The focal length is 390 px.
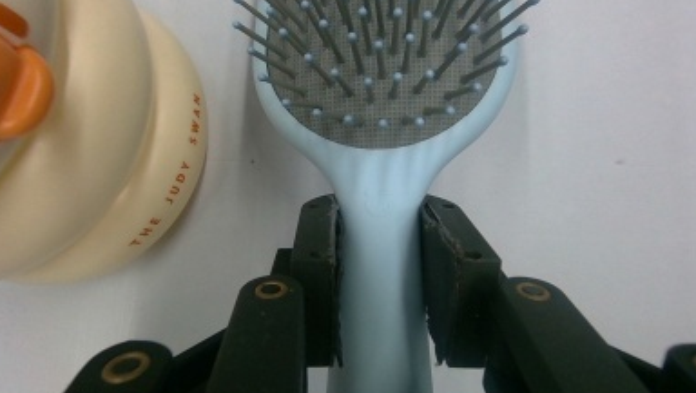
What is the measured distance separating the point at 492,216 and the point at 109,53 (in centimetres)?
12.1

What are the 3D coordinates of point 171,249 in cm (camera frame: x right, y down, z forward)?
(-6.6, 2.0, 14.6)

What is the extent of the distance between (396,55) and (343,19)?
0.040 feet

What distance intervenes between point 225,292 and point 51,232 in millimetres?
60

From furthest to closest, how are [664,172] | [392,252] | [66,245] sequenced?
1. [664,172]
2. [66,245]
3. [392,252]

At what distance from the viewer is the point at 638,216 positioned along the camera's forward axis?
5.07 inches

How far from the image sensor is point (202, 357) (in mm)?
61

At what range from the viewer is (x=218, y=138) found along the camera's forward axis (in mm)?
151

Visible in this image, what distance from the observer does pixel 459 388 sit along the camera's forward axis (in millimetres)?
122

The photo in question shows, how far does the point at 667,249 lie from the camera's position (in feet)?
0.41

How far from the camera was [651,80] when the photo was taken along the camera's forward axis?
136 mm

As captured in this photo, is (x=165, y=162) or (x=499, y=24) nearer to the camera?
(x=499, y=24)

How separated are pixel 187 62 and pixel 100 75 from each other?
0.160 ft

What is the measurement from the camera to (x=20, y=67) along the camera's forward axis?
6.7 cm

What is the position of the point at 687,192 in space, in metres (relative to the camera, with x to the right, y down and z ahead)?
(0.110, -0.001, 0.128)

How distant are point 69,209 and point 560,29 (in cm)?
16.5

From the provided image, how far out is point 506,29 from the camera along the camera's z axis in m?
0.09

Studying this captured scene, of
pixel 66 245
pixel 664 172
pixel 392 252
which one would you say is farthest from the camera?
pixel 664 172

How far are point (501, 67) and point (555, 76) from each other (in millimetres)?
73

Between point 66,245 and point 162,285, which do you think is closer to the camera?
point 66,245

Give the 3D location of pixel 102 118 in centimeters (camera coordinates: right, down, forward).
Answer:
(-5.8, -1.8, 9.1)

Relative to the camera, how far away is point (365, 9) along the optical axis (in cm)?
7.5

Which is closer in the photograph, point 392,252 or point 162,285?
point 392,252
